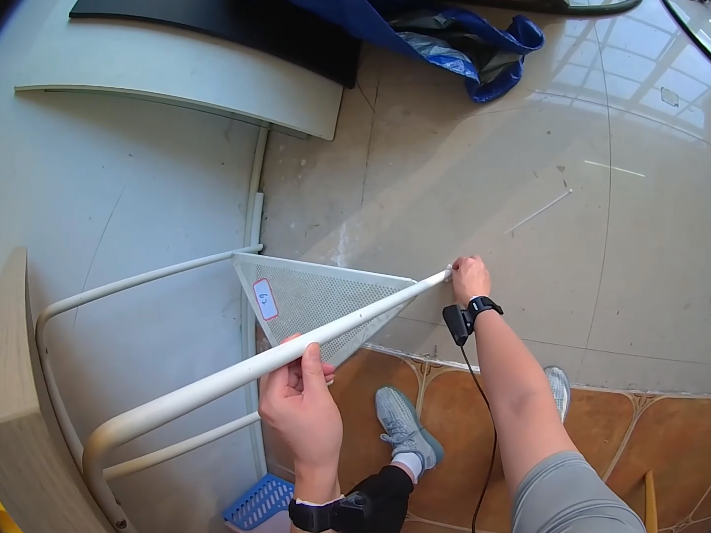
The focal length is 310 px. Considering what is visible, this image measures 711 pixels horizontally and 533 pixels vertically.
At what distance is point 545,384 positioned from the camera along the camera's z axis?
29.4 centimetres

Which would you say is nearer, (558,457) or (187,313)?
(558,457)

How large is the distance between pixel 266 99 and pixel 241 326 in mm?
680

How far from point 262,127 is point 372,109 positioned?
1.211ft

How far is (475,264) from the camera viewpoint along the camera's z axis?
566mm

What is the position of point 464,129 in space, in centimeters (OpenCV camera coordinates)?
(24.4, -32.7, 63.2)

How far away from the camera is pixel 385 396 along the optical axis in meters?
0.715

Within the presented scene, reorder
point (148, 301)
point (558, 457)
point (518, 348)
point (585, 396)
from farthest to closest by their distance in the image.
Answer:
point (148, 301) → point (585, 396) → point (518, 348) → point (558, 457)

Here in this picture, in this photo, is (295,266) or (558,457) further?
(295,266)

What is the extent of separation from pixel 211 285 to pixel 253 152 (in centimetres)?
42.4

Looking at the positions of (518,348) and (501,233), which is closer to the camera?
(518,348)

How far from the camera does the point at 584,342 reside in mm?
542

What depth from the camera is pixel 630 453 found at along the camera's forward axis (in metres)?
0.435

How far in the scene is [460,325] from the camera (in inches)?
19.33

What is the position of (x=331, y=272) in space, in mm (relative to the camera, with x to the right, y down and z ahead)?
(-50, 13, 637)

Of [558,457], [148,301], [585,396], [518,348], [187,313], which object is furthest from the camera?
[187,313]

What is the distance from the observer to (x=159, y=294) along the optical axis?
2.492 ft

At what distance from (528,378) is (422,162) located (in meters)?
0.539

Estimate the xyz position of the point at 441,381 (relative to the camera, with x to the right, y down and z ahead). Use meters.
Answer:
(0.206, 0.279, 0.684)

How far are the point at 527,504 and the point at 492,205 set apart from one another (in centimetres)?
59.0

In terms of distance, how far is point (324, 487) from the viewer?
24.5 cm

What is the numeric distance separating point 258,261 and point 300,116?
1.225 feet

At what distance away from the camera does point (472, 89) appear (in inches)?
21.81
